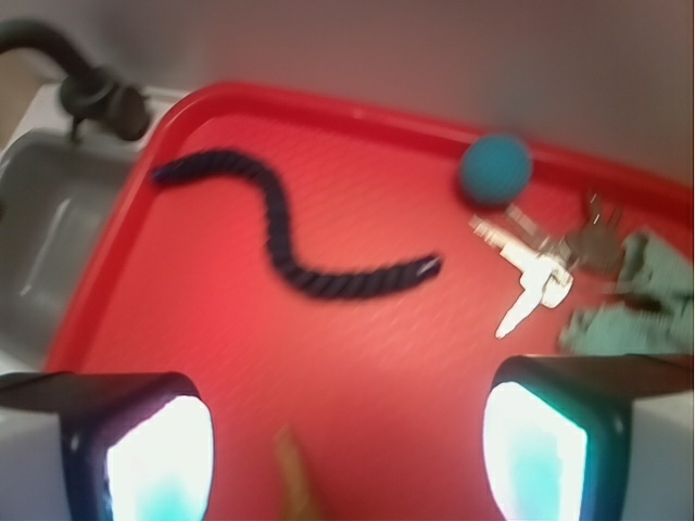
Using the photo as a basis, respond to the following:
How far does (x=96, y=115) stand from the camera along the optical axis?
253mm

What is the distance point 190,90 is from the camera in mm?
289

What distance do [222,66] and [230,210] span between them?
11.2 centimetres

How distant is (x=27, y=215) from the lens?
0.293 meters

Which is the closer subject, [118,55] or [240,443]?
[240,443]

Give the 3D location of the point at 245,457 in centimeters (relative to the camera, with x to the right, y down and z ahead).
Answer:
(-4.9, 11.1, 20.4)

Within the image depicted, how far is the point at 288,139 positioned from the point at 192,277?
0.385ft

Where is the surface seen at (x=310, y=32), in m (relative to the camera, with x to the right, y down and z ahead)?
(-0.012, -0.144, 0.214)

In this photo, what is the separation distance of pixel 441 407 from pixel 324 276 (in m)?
0.100

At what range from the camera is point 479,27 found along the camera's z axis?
0.585ft

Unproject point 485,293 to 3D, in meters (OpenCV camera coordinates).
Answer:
(0.093, 0.017, 0.212)

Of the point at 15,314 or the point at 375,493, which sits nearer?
the point at 375,493

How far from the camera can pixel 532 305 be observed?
0.206m

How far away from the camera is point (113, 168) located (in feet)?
0.919

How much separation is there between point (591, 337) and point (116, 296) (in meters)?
0.296

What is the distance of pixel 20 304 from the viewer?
283mm

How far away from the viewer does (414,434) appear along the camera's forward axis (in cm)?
19.7

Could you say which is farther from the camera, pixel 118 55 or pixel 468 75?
pixel 118 55

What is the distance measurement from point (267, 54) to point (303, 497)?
273mm

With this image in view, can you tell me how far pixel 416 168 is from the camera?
0.783 feet

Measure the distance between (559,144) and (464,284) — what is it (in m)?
0.114
